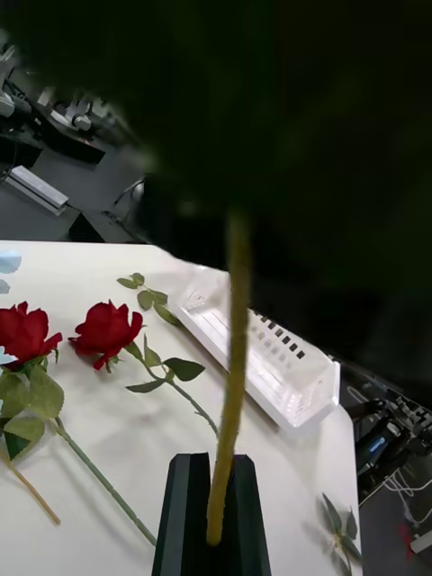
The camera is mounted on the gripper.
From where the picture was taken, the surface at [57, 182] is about 281.9 centimeters away.
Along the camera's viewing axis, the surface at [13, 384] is 33.7 centimeters out.
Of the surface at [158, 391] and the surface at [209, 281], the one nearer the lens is the surface at [158, 391].
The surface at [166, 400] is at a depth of 51.2 centimeters.
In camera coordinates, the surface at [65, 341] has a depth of 46.3 centimeters.
